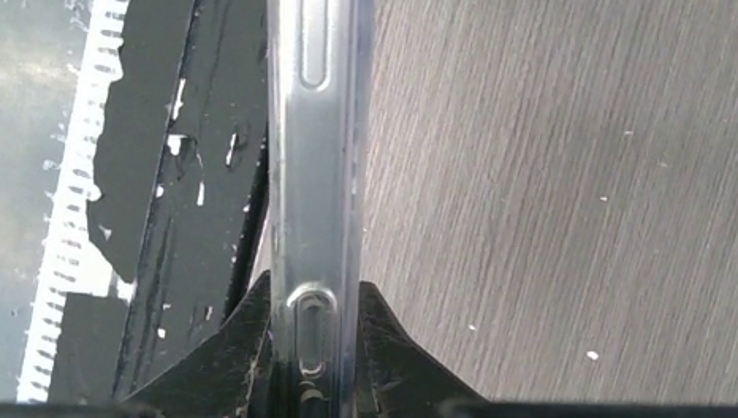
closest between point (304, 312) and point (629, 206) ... point (304, 312)
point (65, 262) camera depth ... 42 cm
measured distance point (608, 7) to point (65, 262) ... 35 cm
